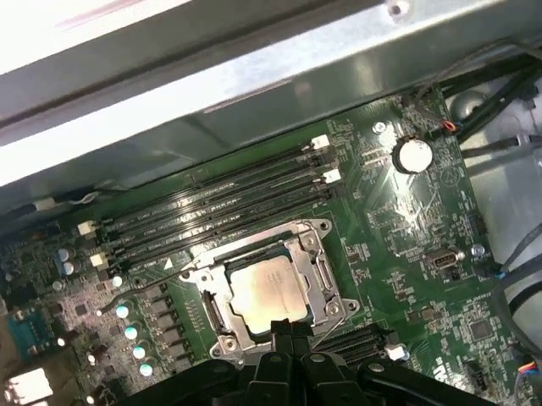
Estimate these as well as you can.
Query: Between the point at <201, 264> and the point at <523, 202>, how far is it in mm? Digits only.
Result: 222
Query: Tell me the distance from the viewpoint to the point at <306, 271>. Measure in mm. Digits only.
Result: 211
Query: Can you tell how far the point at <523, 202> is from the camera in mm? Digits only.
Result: 227
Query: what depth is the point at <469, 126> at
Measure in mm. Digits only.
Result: 218
